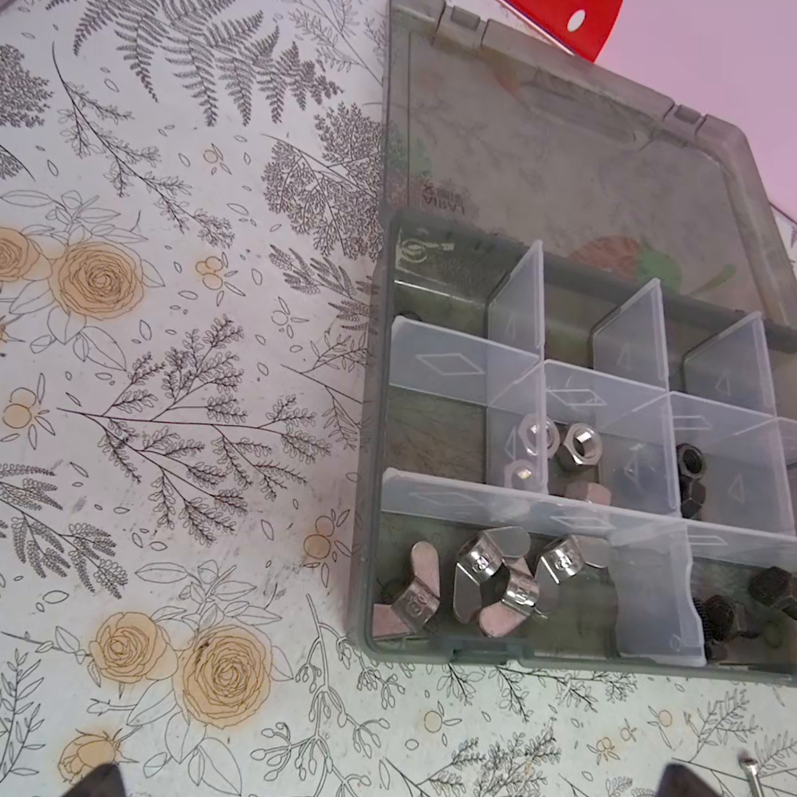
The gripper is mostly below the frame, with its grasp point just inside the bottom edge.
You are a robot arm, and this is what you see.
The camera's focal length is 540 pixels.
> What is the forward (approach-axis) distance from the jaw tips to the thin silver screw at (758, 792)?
approximately 0.126 meters
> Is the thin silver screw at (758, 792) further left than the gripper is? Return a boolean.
false
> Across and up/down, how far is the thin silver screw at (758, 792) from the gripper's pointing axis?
right: 0.195 meters; down: 0.185 meters
